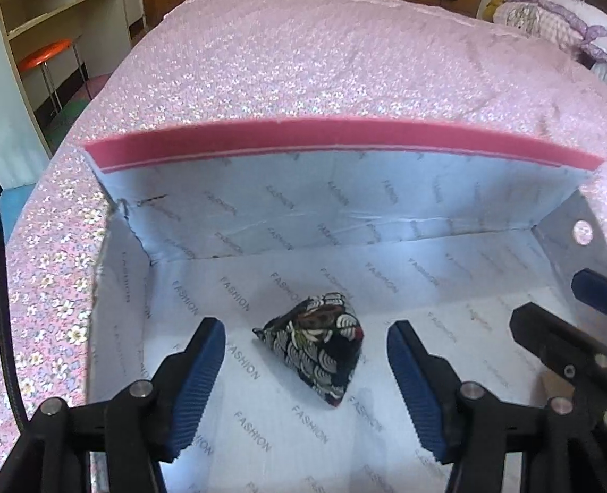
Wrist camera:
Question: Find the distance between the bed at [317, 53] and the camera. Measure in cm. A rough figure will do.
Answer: about 39 cm

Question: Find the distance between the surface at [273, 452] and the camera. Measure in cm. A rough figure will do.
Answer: about 12 cm

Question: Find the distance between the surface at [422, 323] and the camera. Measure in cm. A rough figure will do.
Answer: about 16 cm

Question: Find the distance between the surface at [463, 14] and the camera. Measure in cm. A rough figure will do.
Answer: about 196 cm

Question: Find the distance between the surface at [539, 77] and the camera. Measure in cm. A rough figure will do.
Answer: about 53 cm

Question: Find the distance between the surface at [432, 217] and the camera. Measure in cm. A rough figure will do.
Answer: about 17 cm

